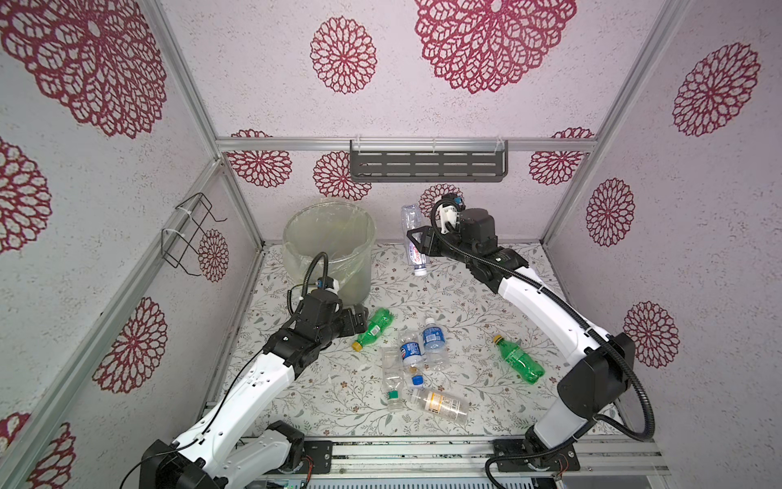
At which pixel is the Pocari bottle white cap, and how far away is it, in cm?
(434, 355), 93.4 cm
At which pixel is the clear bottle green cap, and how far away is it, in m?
(393, 355), 0.882 m
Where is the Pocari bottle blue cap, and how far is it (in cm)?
(409, 347), 88.0 cm
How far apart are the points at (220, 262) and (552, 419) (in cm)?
102.6
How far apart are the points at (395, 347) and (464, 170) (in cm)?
59.7
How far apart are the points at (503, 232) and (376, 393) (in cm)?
82.7
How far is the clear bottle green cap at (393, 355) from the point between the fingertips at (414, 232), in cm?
36.2
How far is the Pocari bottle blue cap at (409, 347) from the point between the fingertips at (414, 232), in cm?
33.6
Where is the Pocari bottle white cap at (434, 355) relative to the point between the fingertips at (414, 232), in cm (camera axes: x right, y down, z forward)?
7.6, 35.7, 15.5
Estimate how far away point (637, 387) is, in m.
0.396
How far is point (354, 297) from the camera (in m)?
1.027
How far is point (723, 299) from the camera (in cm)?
61.9
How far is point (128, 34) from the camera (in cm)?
65.2
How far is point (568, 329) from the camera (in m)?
0.477
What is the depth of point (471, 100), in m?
0.870
